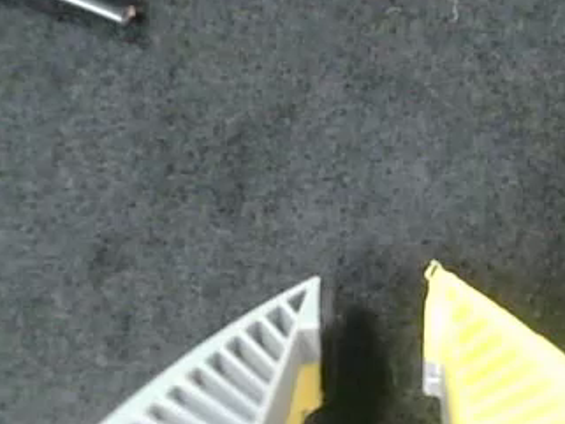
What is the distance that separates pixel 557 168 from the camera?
130 millimetres

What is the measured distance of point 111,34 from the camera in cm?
13.9

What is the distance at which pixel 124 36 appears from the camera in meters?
0.139

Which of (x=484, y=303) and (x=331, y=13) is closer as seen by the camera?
(x=484, y=303)

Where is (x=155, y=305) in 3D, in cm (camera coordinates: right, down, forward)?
(-2.1, 1.5, 13.6)

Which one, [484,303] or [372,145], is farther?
[372,145]

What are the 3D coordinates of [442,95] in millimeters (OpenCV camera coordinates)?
(27, -20, 132)

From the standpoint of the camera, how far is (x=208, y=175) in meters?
0.136

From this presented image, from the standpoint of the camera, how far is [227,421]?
9.5 centimetres

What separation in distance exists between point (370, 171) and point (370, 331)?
2.7 cm

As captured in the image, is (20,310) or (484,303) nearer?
(484,303)

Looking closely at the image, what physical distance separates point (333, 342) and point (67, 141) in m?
0.056

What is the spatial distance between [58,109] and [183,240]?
31 mm

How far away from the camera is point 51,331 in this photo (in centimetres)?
13.8

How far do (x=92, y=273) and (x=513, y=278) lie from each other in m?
0.070

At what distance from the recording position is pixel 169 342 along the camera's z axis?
13.6 cm

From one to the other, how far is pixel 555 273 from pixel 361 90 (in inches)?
1.75

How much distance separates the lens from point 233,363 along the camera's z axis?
104 mm

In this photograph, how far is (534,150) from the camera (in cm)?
13.0

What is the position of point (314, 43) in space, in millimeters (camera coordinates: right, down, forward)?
(5, -29, 135)

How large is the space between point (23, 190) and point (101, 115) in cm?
1.8
